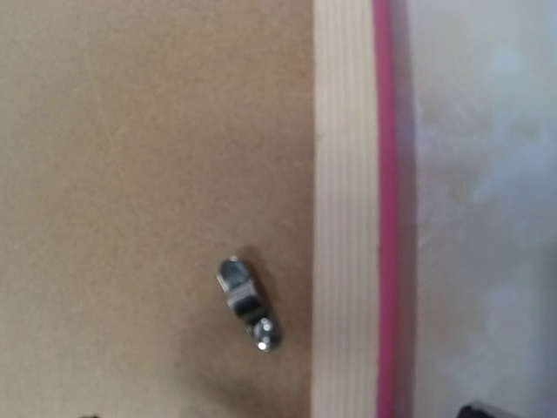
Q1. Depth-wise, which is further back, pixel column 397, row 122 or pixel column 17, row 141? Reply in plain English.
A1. Between pixel column 397, row 122 and pixel column 17, row 141, the one lying at greater depth is pixel column 17, row 141.

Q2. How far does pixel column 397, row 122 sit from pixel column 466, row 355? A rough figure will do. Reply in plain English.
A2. A straight line from pixel column 466, row 355 to pixel column 397, row 122 would be 2 inches long.

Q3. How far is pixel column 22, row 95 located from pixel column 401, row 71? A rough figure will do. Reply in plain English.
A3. The straight-line distance between pixel column 22, row 95 and pixel column 401, row 71 is 5 inches.

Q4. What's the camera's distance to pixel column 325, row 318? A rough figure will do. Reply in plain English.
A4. The camera is separated from pixel column 325, row 318 by 4 inches.

